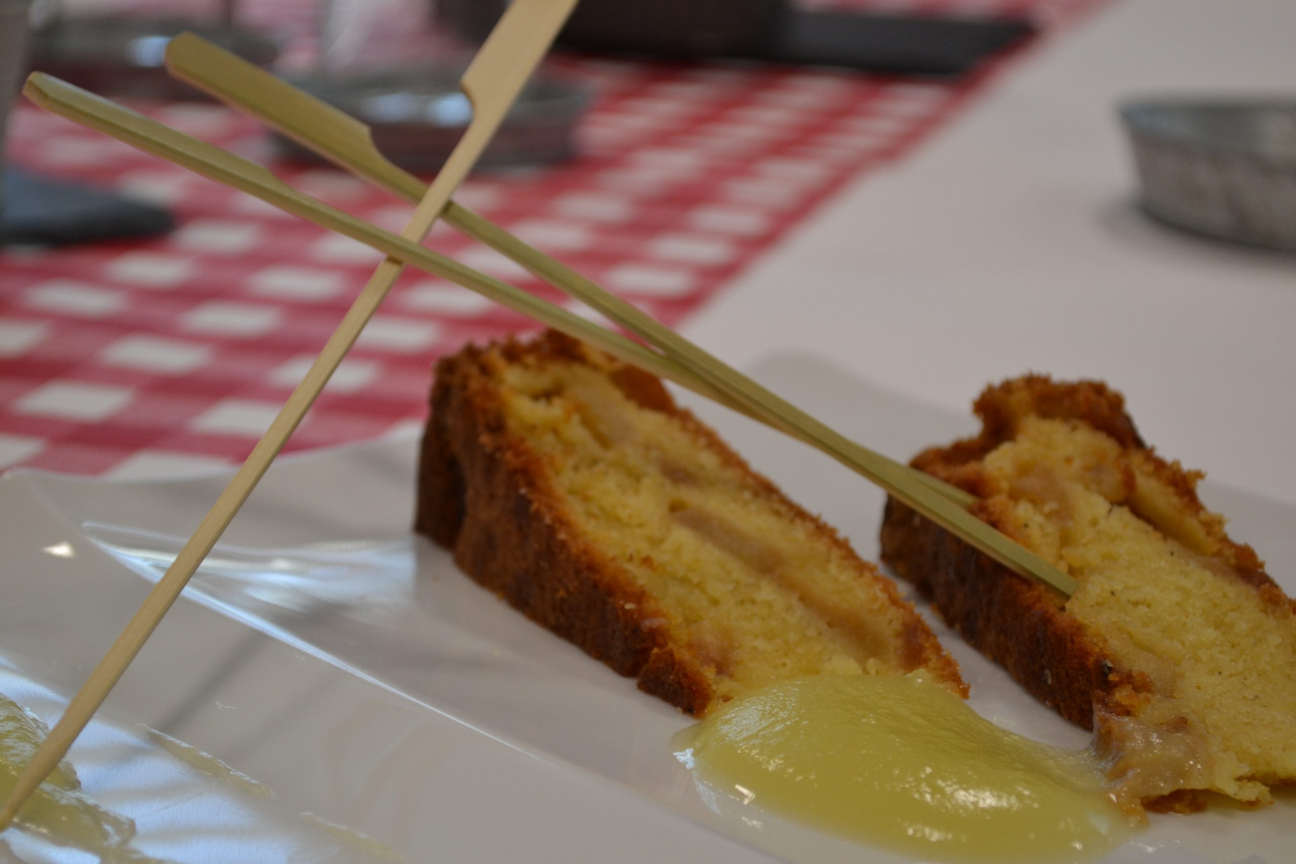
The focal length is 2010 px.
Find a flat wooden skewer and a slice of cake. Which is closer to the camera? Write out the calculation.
Flat wooden skewer: at (482, 283), depth ≈ 26.0 cm
Slice of cake: at (646, 531), depth ≈ 28.9 cm
Depths: 26.0 < 28.9
Answer: flat wooden skewer
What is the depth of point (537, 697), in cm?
26.1
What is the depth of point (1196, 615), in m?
0.272
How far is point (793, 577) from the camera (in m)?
0.286
